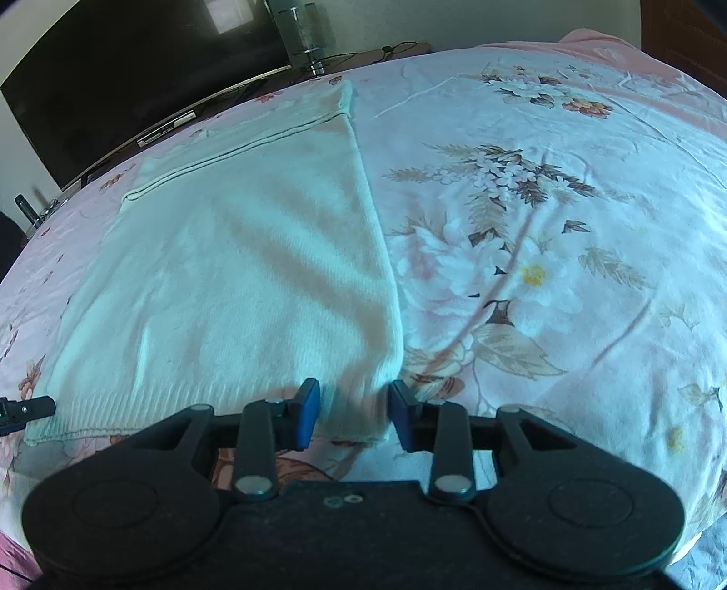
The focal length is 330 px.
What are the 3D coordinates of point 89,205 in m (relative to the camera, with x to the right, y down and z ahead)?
(-0.560, -0.212, 0.525)

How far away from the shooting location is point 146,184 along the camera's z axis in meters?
0.434

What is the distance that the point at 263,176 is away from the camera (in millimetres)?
325

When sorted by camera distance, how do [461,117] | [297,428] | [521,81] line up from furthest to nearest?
[521,81]
[461,117]
[297,428]

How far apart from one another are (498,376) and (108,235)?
481 millimetres

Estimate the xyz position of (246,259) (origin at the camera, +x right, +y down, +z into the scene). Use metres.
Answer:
(-0.081, -0.035, 0.242)

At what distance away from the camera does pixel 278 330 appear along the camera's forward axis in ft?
0.631

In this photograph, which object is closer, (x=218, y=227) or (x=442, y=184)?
(x=442, y=184)

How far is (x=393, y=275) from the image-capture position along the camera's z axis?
20.1cm

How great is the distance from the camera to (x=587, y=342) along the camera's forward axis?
0.142 metres

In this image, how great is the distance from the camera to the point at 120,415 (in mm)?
180

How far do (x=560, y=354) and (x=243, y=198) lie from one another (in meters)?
0.294

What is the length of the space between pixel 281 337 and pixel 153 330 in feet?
0.375

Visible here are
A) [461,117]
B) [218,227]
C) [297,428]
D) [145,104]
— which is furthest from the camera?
[145,104]

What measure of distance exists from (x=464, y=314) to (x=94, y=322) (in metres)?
0.314

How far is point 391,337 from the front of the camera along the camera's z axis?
171 mm

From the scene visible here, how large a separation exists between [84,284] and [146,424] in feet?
0.837

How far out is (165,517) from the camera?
4.2 cm

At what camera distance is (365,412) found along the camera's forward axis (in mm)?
150

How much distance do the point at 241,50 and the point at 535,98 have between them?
970 mm

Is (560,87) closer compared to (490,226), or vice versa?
(490,226)

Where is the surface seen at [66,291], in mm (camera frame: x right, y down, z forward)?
(-383, -20, 326)

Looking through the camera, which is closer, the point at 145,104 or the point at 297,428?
the point at 297,428
